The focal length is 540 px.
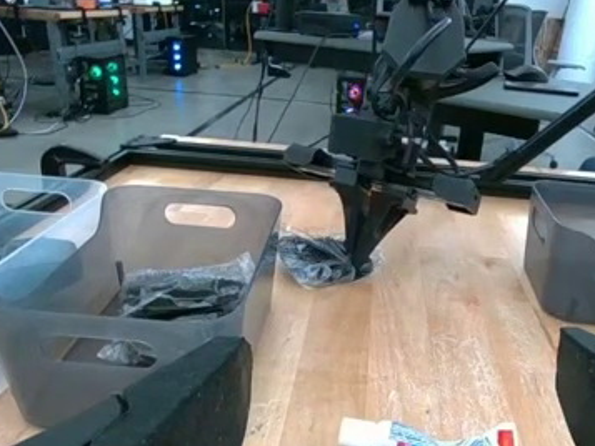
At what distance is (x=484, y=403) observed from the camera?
1.126ft

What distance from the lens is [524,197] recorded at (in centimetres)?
73.3

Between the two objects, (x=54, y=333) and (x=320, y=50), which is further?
(x=320, y=50)

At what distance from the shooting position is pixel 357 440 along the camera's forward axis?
0.970ft

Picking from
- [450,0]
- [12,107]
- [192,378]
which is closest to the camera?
[192,378]

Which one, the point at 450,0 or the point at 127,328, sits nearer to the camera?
the point at 127,328

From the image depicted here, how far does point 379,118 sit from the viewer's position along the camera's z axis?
433 mm

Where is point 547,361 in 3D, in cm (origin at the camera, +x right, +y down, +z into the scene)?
(18.9, 10.5, 38.6)

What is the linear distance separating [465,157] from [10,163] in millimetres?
2769

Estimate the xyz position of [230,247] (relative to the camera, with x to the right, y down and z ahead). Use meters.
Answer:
(-0.055, 0.021, 0.467)

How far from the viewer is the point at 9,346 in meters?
0.307

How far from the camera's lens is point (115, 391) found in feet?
1.004

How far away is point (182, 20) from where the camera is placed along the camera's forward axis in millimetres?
4838

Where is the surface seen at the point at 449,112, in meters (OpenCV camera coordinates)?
(0.328, -0.238, 1.148)

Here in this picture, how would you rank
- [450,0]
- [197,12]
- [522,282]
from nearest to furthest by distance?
1. [450,0]
2. [522,282]
3. [197,12]

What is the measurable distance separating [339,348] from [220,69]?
544.8cm

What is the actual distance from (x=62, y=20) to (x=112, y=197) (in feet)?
12.489

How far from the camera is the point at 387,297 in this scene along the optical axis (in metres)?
0.471

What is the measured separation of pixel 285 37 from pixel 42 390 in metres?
1.153

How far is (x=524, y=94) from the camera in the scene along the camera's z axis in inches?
46.38

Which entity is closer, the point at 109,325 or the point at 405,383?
the point at 109,325

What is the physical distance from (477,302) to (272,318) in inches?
7.21

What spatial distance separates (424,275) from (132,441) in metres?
0.473
